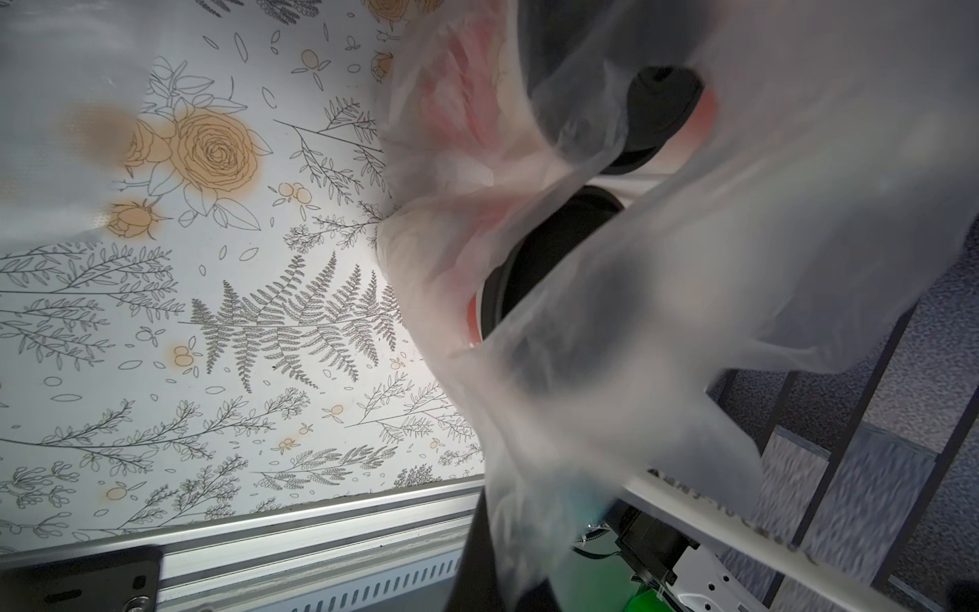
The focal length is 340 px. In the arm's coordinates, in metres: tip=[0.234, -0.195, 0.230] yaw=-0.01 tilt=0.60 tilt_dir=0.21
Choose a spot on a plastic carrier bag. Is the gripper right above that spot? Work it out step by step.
Plastic carrier bag: at (89, 36)
Spot straight below the gripper: (338, 291)
Error right in the image ~ -0.093 m
Error up in the image ~ 0.138 m
Image right, in the arm's axes = (cos(yaw), sin(yaw)) = (cos(-0.01), sin(-0.01)) = (1.000, -0.010)
Image up, in the arm's axes = (-sin(yaw), cos(yaw)) = (0.010, 1.000)
Move = error right * image right + error up * image up = -0.093 * (1.000, -0.010) + 0.138 * (0.010, 1.000) = (-0.092, 0.139) m
Target = tip + move = (0.234, -0.195) + (-0.092, 0.139) = (0.142, -0.056) m
Distance to move = sqrt((-0.092)**2 + 0.139**2) = 0.167 m
Lined up (within 0.02 m)? 0.167 >= 0.02, so no
